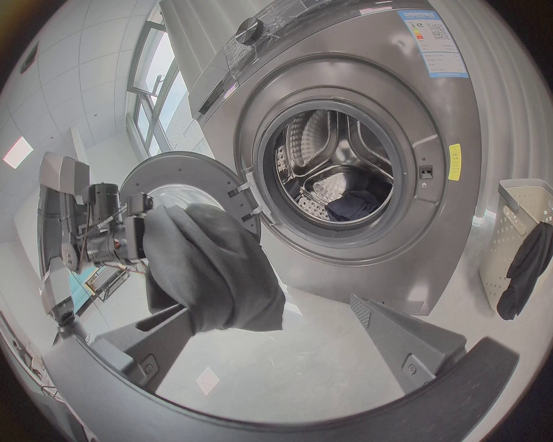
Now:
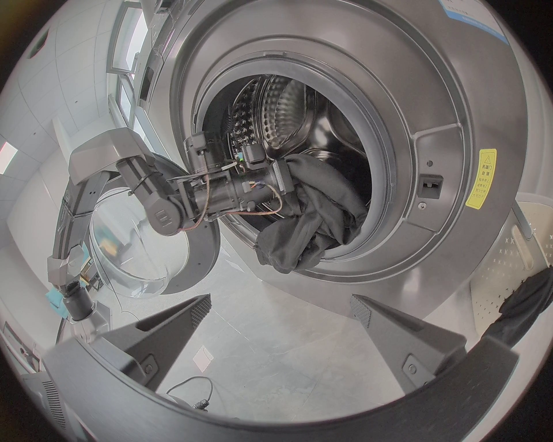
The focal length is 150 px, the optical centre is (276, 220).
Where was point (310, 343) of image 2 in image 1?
[342, 338]
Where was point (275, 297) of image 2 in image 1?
[302, 300]
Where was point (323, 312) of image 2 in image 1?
[350, 309]
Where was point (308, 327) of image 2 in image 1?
[338, 324]
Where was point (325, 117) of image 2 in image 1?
[345, 139]
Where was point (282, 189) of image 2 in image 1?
moved
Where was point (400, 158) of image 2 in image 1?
[407, 157]
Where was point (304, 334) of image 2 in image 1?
[335, 330]
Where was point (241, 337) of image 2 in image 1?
[270, 341]
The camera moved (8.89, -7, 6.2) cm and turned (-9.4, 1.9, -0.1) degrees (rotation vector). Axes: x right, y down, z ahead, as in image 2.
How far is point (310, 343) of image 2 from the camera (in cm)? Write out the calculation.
In image 1: (342, 338)
Lens distortion: too large to triangulate
Depth ~ 37.4 cm
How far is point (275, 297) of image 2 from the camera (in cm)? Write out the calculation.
In image 1: (302, 300)
Lens distortion: too large to triangulate
Depth ~ 54.8 cm
